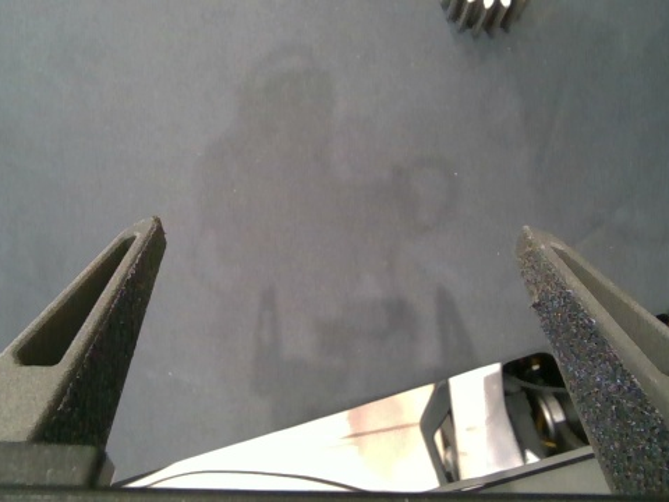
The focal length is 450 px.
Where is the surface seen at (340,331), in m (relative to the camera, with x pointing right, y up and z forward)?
(0.003, -0.050, 0.281)

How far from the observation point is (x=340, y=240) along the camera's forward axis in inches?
11.24

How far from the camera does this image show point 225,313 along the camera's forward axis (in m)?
0.285

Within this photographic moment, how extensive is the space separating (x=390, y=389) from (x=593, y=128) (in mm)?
200

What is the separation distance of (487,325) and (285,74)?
203mm

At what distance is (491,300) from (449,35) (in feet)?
0.552

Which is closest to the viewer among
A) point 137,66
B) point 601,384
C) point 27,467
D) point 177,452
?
point 27,467

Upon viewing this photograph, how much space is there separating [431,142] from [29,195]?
0.272m

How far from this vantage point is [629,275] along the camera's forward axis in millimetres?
277

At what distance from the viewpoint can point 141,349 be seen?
11.22 inches

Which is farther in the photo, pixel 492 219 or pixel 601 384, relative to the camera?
pixel 492 219

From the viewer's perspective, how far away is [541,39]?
0.947 feet

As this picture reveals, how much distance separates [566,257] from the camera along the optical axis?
0.372 ft

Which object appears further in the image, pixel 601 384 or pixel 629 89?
pixel 629 89

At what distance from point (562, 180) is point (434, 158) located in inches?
3.04

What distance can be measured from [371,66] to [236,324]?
187 mm

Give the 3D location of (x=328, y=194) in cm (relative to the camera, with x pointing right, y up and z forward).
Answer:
(-0.4, 3.6, 28.8)

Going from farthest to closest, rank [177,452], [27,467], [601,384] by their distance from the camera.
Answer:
[177,452]
[601,384]
[27,467]

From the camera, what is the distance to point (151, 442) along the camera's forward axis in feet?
0.920

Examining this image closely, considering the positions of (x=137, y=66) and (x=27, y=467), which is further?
(x=137, y=66)

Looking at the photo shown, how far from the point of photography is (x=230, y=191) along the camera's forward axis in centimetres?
29.1

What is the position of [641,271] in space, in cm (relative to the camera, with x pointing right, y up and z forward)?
(18.0, -1.2, 27.7)

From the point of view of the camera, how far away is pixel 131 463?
0.919 feet
